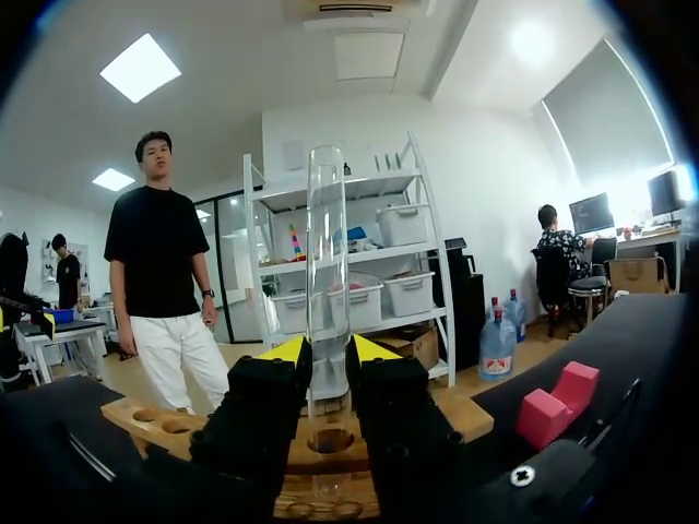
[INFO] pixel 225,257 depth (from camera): 3.177 metres.
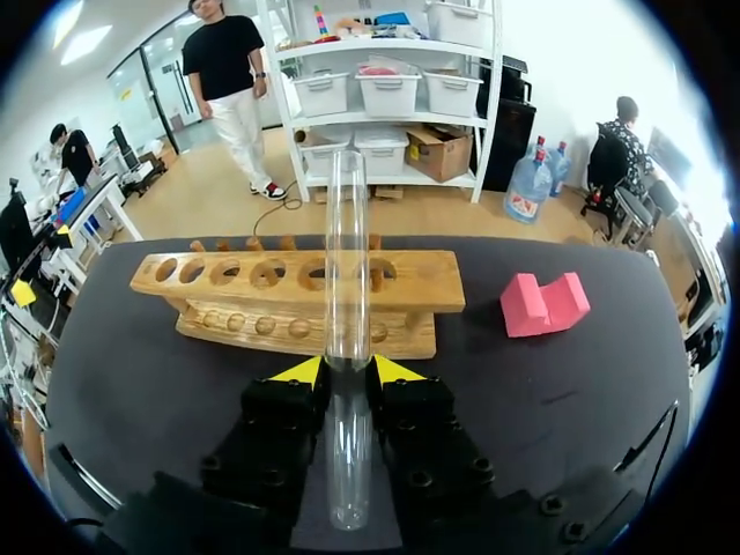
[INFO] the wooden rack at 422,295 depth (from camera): 0.114 metres.
